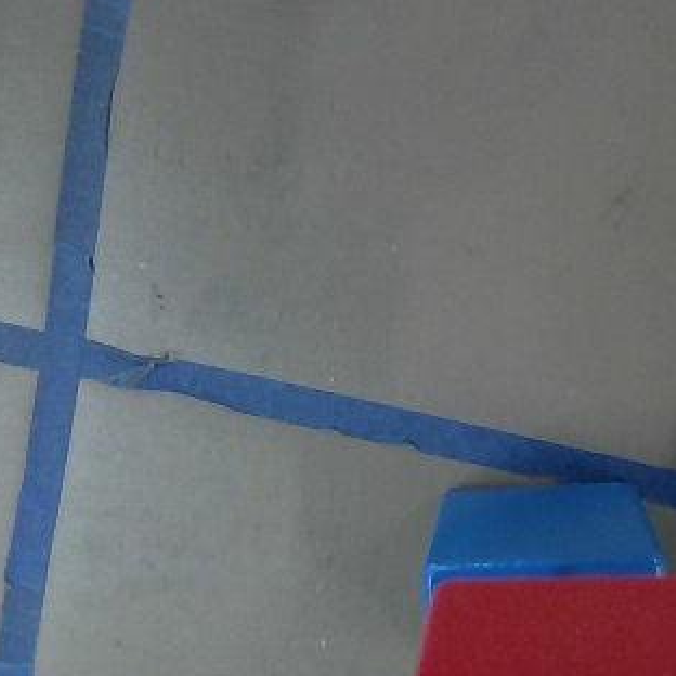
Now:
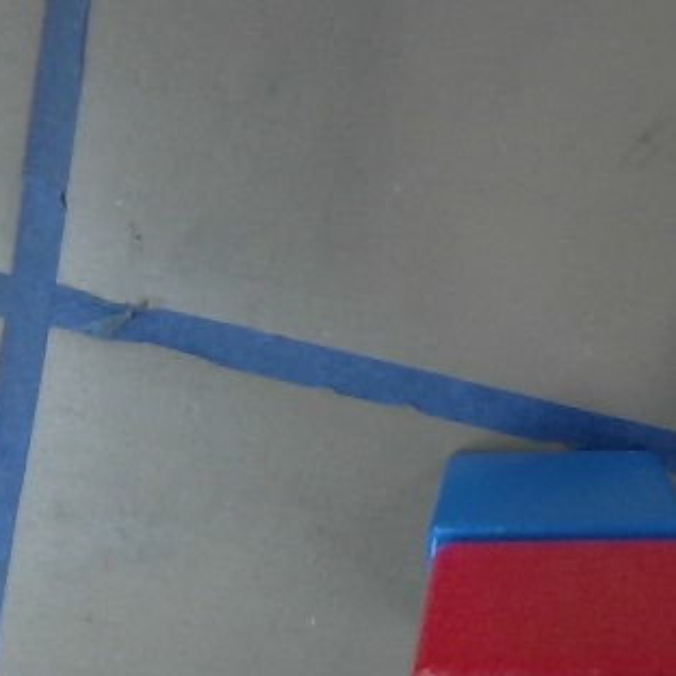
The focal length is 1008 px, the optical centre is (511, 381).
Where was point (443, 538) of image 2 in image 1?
[439, 575]
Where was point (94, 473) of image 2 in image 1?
[121, 510]
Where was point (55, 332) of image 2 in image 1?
[85, 383]
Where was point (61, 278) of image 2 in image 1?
[90, 334]
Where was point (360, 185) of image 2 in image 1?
[361, 246]
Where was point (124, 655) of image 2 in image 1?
out of view
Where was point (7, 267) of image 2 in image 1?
[41, 325]
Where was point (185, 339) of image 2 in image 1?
[203, 387]
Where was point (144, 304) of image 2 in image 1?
[165, 356]
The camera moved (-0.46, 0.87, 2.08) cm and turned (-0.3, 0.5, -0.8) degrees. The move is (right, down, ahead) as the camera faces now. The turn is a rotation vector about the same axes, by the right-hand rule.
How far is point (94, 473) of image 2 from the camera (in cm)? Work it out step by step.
Match in image 1: (121, 510)
Lens distortion: small
Without the rotation = (121, 510) rotated by (0.3, -0.5, 0.8) degrees = (109, 500)
Disparity in y = 500 − 473 = 27 px
Pixels from centre = 500 − 381 = 119 px
Depth = (focal length × move down − pixels from centre × move ahead) ÷ disparity = (1008 × 0.87 − 119 × 2.08) ÷ 27 = (876.96 − 247.52) ÷ 27 = 629.44 ÷ 27 = 23.3 cm
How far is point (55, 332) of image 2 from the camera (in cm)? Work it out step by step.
Match in image 1: (85, 383)
Lens distortion: small
Without the rotation = (85, 383) rotated by (0.3, -0.5, 0.8) degrees = (75, 372)
Disparity in y = 372 − 332 = 40 px
Pixels from centre = 372 − 381 = -9 px
Depth = (focal length × move down − pixels from centre × move ahead) ÷ disparity = (1008 × 0.87 − (-9) × 2.08) ÷ 40 = (876.96 − (-18.72)) ÷ 40 = 895.68 ÷ 40 = 22.4 cm
